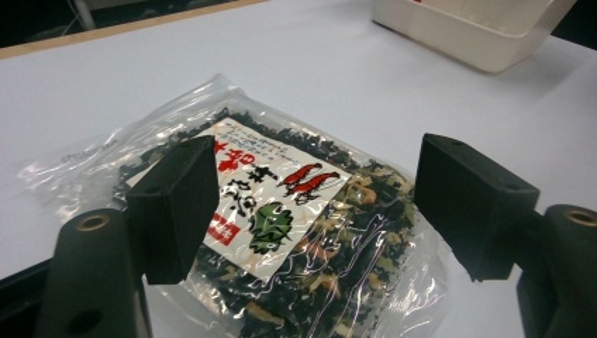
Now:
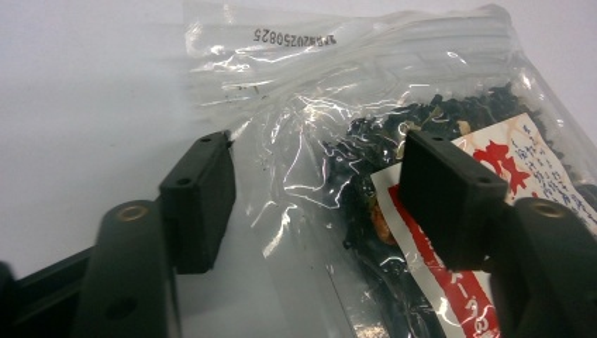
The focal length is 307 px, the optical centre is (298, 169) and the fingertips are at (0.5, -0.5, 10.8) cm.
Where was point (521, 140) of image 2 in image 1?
[224, 130]
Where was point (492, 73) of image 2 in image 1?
[214, 109]
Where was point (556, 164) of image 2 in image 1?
[250, 130]
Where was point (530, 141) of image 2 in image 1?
[230, 128]
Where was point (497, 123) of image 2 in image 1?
[205, 130]
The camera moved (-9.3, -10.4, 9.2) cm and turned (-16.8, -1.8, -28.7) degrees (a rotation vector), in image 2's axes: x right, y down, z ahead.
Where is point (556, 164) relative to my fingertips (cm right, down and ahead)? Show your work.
Same point in image 1: (250, 130)
Lens distortion: small
With the camera's turn undone = (250, 130) rotated by (16.8, 1.8, 28.7) degrees = (306, 18)
Disparity in x = 306 - 556 = -250 px
Pixels from centre = 306 - 298 = 8 px
Depth = (focal length × move right - pixels from centre × move ahead) / disparity = (307 × (-9.3) - 8 × 9.2) / (-250) = (-2855.1 - 73.6) / (-250) = -2928.7 / (-250) = 11.7 cm
Right of the camera ≈ 10.0 cm
Down from the camera ≈ -0.2 cm
From the fingertips = (right, down, depth) - fingertips = (10.0, -0.2, 11.7) - (0.5, -0.5, 10.8) = (9.5, 0.3, 0.9) cm
If I closed now, would that point be between the fingertips? no
